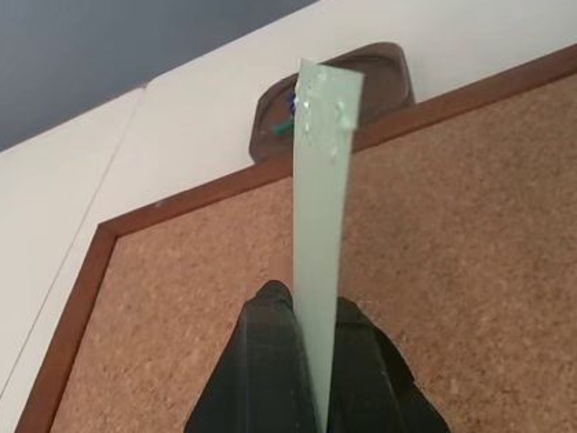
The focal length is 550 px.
<question>Locate the corkboard with one point.</question>
<answer>x=522, y=338</answer>
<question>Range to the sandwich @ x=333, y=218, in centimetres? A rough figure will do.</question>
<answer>Not visible.</answer>
<question>Now find how far the point at x=157, y=286 is from the point at x=214, y=248. In centimetres, please. A rough figure will do.</question>
<answer>~3 centimeters.</answer>
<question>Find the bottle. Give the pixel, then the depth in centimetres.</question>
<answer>Not found.</answer>
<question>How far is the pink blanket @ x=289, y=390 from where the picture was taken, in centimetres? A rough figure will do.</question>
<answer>Not in frame.</answer>
